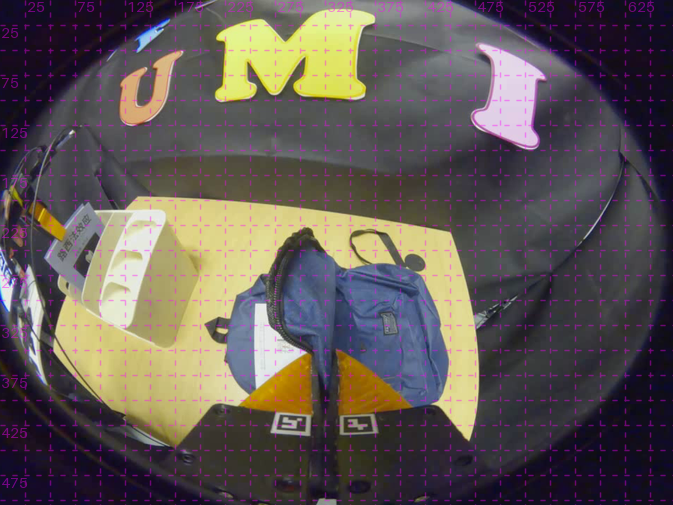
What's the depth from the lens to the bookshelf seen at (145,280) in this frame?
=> 0.263 m.
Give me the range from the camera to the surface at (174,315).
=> 0.358 m.
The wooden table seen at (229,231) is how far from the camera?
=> 0.588 m.
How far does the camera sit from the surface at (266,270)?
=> 0.502 m.
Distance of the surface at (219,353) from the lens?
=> 0.351 m.
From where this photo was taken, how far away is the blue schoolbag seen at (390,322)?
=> 0.401 m.
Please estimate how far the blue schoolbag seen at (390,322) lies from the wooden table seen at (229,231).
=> 0.487 m.
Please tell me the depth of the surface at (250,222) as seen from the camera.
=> 0.621 m.
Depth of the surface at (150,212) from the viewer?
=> 0.326 m.
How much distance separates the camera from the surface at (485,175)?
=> 0.438 m.
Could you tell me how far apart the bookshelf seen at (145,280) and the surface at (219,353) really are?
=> 0.204 m.
